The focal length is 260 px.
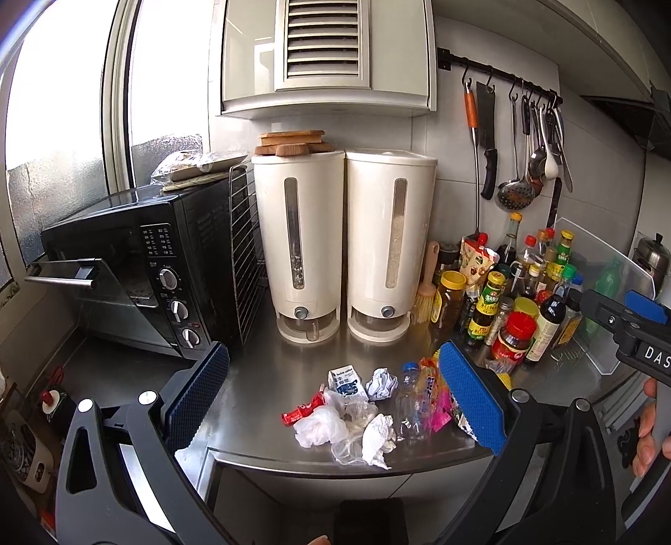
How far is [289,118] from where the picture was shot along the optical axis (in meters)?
0.60

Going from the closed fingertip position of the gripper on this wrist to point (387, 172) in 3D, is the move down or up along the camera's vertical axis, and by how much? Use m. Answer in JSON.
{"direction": "up", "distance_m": 0.189}

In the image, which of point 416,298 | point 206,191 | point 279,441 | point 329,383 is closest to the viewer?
point 279,441

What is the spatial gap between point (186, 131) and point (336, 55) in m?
0.55

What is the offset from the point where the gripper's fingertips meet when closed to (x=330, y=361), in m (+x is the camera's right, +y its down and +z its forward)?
(-0.010, 0.156, 0.386)

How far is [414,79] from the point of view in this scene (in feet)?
1.25

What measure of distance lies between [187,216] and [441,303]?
1.767 ft

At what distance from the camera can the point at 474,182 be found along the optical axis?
552 mm

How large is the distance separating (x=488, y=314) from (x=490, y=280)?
7.6 centimetres

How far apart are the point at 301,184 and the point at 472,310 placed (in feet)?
1.50

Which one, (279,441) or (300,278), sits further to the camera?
(300,278)

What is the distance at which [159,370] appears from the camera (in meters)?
0.45

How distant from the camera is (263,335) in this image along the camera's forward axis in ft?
1.91

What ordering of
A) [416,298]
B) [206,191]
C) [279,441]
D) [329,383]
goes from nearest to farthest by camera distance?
[279,441], [206,191], [329,383], [416,298]

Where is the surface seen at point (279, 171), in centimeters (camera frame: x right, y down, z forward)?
(-8.7, -15.4, 37.5)

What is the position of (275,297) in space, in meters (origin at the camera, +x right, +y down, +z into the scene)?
(-0.125, 0.056, 0.527)

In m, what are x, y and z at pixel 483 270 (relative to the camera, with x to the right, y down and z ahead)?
(0.327, 0.001, 0.504)

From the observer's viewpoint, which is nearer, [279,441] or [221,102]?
[279,441]

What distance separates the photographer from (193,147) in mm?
658

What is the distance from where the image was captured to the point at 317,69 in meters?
0.38

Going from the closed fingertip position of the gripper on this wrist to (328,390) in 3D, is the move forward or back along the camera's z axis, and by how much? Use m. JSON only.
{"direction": "forward", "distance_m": 0.266}

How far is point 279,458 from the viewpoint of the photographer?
32.1 centimetres

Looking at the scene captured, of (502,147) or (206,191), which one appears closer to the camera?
(206,191)

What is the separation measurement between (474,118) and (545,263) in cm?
40.7

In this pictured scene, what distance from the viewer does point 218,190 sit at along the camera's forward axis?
452mm

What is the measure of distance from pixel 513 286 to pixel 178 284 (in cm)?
71.5

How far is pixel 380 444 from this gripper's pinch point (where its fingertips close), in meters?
0.29
